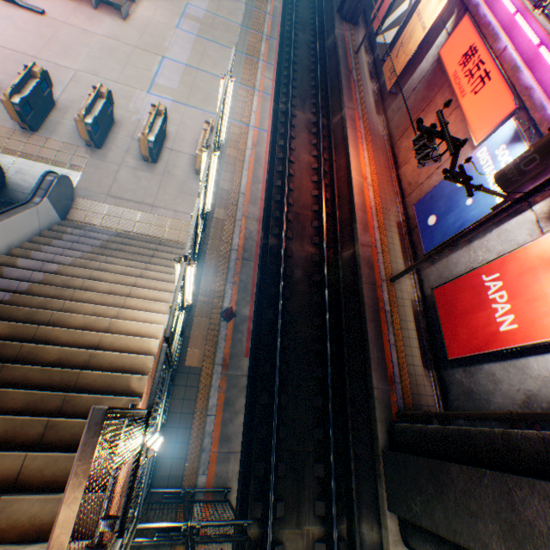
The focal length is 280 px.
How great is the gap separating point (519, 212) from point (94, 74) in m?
17.2

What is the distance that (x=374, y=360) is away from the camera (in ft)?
33.0

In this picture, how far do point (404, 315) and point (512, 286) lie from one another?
4.03 m

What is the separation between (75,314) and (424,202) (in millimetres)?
12743

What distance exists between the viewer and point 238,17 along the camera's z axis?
57.7 feet

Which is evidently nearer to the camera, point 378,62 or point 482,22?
point 482,22

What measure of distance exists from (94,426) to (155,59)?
17.4 m

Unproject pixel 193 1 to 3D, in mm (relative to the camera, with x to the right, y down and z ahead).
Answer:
(-4970, -16749, 16828)

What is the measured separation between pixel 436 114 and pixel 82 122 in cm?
1065

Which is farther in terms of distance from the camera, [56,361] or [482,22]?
[482,22]

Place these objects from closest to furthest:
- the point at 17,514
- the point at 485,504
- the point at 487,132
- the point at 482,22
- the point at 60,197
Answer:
the point at 17,514, the point at 485,504, the point at 60,197, the point at 487,132, the point at 482,22

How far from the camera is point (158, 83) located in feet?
42.1

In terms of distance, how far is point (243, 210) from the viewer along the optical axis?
1120 cm

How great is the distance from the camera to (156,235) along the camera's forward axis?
9.55 metres

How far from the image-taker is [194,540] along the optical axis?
4.61 metres

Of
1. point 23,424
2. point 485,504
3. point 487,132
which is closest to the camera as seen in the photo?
point 23,424

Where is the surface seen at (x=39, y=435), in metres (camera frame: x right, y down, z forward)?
(-3.06, 2.08, 3.57)

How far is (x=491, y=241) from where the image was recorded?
9.37 metres

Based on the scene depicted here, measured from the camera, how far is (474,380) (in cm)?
903

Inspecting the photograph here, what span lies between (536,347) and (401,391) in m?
4.12

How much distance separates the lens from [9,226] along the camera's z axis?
21.2 feet

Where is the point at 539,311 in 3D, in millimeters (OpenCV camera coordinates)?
(6824, 943, 7102)
